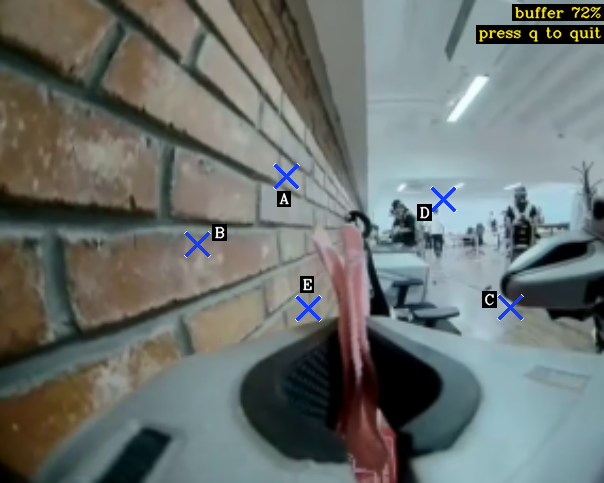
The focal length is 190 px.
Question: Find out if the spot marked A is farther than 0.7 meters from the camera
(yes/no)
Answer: no

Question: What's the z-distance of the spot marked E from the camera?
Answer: 0.410 meters

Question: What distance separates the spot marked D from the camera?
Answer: 3.548 meters

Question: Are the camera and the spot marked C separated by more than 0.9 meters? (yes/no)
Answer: yes

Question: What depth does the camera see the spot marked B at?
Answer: 0.153 meters

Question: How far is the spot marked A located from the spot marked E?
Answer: 0.272 meters

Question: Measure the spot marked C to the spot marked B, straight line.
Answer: 3.099 meters

